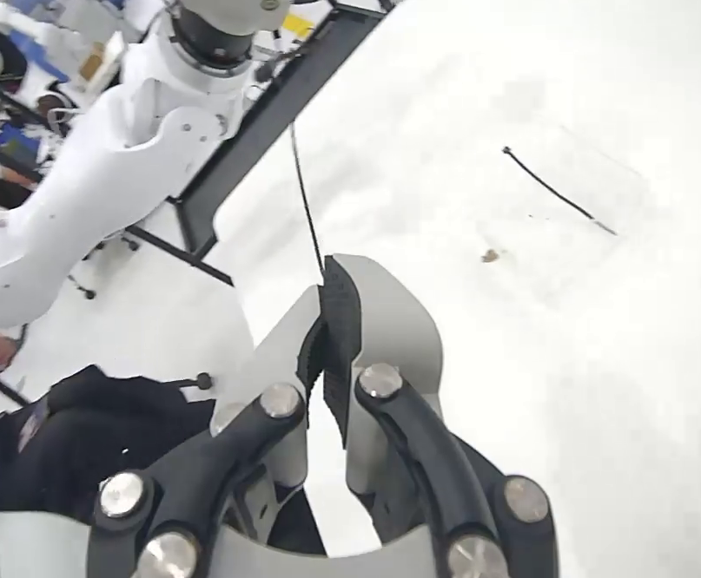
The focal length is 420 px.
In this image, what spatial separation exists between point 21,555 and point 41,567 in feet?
0.066

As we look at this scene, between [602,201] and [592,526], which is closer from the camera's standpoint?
[592,526]

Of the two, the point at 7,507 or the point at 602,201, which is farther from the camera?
the point at 7,507

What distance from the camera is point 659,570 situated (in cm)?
21.1

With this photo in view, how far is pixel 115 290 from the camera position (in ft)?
7.169

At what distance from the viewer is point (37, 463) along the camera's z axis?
2.932 ft

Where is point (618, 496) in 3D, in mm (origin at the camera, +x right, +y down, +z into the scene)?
(145, 114, 234)

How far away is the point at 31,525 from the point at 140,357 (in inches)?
59.18

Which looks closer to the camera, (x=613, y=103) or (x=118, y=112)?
(x=613, y=103)

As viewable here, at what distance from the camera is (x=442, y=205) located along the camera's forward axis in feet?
1.264

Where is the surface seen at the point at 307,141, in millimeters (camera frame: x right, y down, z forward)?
(-61, -200, 569)

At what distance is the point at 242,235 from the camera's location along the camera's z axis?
1.899 feet

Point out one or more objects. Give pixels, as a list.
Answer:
- thin black plastic zip tie [306, 200]

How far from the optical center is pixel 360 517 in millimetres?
321

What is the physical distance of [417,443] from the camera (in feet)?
0.249

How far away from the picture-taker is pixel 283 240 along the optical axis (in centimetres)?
51.5

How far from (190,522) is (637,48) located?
0.428 m

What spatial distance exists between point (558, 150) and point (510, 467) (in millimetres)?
239
